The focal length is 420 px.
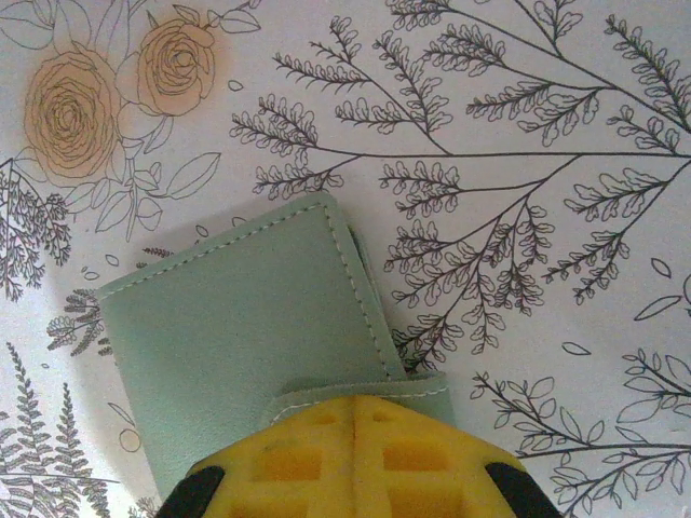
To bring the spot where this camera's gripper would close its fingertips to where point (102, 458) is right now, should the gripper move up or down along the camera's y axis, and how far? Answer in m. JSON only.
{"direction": "down", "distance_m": 0.031}

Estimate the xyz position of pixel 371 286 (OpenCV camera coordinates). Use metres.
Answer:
(0.005, 0.006, 0.098)

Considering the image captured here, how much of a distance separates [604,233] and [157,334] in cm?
10.8

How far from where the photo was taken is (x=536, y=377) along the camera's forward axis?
0.10 metres

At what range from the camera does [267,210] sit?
11.2 centimetres

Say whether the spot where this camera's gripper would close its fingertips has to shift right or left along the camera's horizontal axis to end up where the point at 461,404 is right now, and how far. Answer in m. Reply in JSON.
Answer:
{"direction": "right", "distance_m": 0.026}

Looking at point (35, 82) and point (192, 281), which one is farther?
point (35, 82)

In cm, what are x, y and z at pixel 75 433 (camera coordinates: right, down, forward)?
(-9.3, 5.9, 14.1)

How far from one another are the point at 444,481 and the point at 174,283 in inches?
3.10

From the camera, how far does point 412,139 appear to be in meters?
0.10

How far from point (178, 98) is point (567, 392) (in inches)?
4.89

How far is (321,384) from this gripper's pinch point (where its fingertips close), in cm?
1.1

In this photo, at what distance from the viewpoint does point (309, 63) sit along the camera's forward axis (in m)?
0.10

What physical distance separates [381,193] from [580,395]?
0.06 m

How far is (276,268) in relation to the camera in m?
0.10

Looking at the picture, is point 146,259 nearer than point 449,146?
No

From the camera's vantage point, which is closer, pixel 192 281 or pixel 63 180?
pixel 192 281

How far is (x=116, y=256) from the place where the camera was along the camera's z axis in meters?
0.13

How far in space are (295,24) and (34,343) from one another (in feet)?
0.44

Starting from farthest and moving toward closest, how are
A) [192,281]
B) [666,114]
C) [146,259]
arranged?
[146,259] > [192,281] > [666,114]

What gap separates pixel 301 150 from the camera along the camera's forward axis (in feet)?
0.35

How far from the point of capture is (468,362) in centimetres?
10.0

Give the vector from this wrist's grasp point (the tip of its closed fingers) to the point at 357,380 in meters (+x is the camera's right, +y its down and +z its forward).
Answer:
(0.001, -0.008, 0.002)

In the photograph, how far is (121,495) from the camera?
13.7 cm

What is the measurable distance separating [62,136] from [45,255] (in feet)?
0.13

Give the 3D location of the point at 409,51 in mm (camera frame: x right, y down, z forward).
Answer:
(14, -48, 97)

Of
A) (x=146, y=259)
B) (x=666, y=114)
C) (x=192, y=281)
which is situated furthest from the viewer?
(x=146, y=259)
